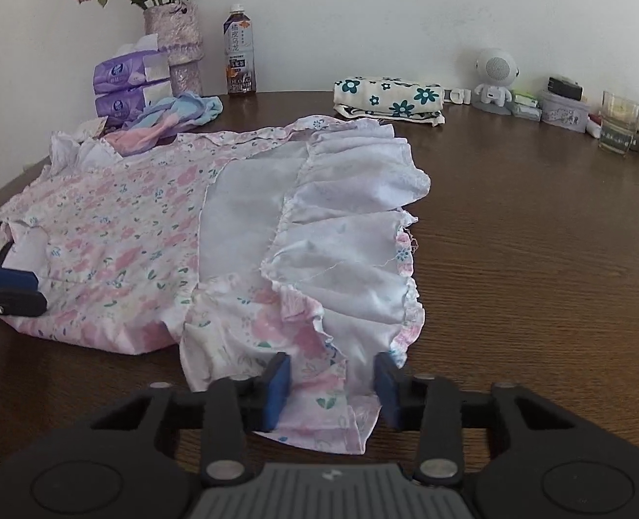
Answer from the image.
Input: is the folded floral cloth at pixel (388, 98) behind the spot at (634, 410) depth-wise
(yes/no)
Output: Yes.
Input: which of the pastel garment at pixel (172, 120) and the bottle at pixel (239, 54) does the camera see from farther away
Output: My answer is the bottle.
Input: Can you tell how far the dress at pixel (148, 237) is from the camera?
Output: Roughly 27.0 cm.
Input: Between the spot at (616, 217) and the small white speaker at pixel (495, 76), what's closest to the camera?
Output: The spot at (616, 217), by the look of it.
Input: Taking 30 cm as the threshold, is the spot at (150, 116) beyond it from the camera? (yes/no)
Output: Yes.
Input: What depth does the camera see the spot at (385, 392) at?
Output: The camera is 10.6 cm from the spot at (385, 392).
